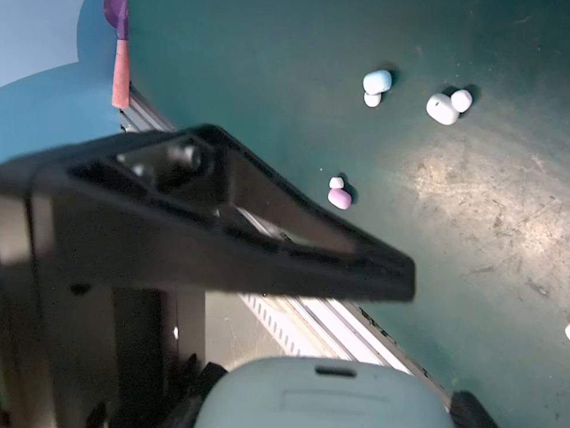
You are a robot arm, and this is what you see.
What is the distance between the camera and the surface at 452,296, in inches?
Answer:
11.2 in
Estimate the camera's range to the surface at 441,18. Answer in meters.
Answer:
0.238 m
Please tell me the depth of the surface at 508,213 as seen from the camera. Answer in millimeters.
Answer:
237 mm
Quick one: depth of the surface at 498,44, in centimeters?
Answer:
21.7 cm
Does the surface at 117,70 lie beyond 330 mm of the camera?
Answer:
yes
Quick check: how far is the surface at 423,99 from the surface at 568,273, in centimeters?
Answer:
13.4 cm
